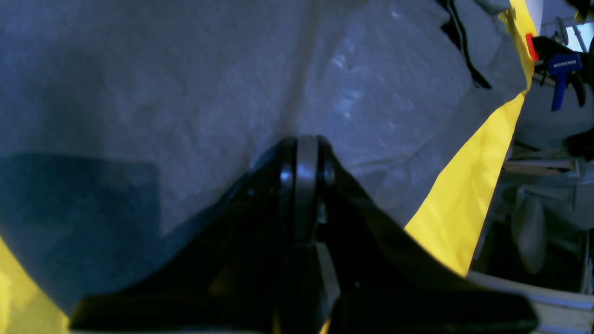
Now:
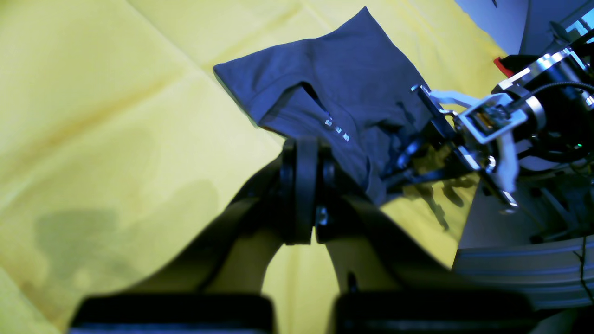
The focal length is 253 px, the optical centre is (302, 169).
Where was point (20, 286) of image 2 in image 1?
out of view
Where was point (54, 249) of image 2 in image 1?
out of view
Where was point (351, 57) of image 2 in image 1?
out of view
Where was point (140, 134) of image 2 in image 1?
out of view
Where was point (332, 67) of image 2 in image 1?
out of view
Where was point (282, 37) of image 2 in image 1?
out of view
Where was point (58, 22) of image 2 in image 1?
out of view
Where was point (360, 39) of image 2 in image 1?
out of view
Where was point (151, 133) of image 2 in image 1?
out of view
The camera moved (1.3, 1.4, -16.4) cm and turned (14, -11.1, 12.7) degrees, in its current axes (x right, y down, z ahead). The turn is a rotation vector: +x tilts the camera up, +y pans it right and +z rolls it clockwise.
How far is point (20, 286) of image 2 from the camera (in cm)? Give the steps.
Match in image 1: out of view, so can't triangulate
Depth ≈ 16.5 cm
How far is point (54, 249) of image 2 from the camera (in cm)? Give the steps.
Match in image 1: out of view, so can't triangulate
Depth ≈ 17.9 cm
